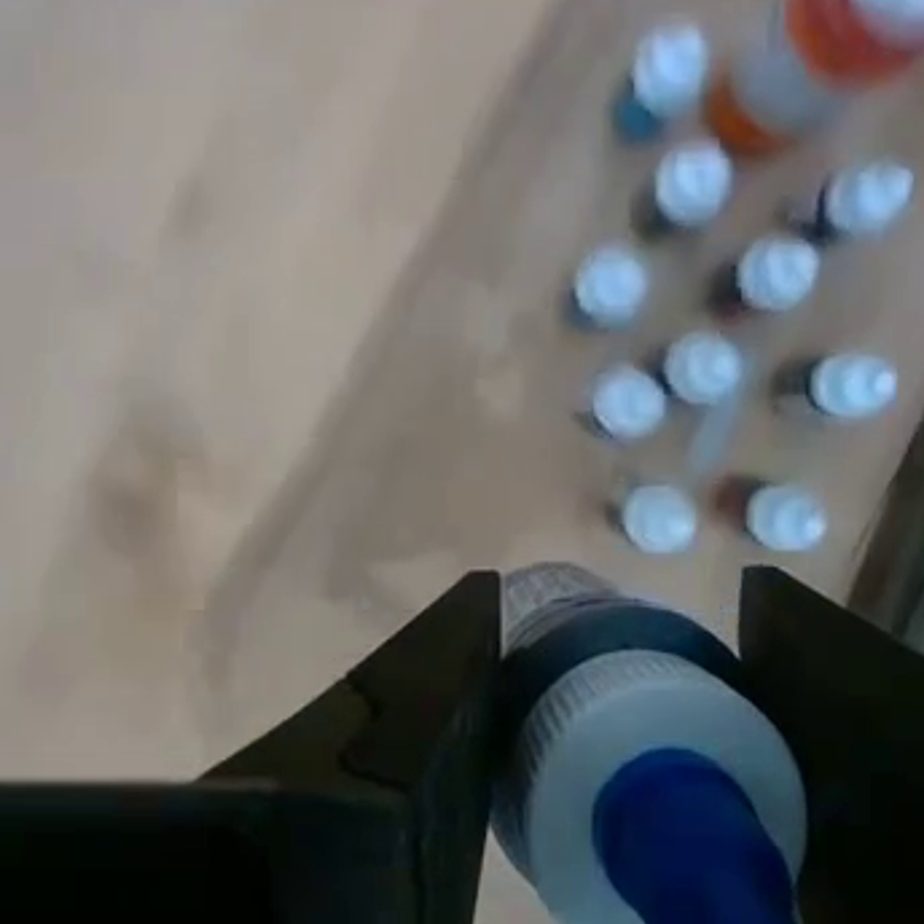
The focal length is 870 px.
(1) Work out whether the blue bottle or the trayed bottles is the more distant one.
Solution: trayed bottles
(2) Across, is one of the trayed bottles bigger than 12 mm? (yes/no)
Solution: Yes.
